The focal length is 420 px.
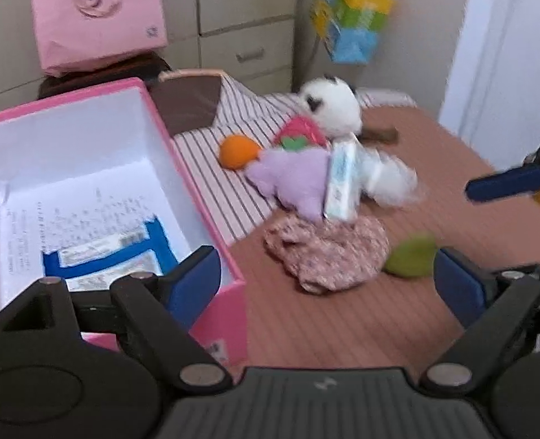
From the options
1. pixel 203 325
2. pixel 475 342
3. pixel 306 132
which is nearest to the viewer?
pixel 475 342

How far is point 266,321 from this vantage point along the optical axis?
351mm

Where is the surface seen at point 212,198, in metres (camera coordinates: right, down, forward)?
(-0.062, -0.021, 0.453)

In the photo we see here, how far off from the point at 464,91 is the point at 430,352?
2.425 ft

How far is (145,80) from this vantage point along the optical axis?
0.913 m

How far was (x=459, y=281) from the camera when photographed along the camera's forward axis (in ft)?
0.396

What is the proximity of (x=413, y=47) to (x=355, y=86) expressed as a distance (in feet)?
0.909

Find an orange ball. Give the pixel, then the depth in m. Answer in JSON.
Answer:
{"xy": [237, 150], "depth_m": 0.465}

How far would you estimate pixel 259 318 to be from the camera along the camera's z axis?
1.155ft

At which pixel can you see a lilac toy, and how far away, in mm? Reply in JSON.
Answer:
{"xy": [290, 176], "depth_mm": 430}

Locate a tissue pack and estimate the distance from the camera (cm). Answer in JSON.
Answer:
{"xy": [342, 180], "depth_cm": 39.9}

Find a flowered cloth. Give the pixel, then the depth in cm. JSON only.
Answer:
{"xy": [327, 251], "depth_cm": 34.8}

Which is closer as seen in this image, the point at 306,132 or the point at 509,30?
the point at 306,132

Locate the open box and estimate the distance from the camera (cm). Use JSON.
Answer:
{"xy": [92, 167], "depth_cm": 45.8}

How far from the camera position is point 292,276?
15.11 inches

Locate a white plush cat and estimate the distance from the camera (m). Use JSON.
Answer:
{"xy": [332, 105], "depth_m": 0.496}

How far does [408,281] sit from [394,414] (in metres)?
0.346

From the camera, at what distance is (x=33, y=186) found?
43.5 centimetres

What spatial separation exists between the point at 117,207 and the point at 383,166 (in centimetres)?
28.9

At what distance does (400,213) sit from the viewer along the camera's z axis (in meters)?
0.444

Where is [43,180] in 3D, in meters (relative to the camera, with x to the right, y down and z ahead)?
(-0.264, -0.035, 0.438)

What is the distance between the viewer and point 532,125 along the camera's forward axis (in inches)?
42.32

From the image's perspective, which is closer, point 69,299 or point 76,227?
point 69,299
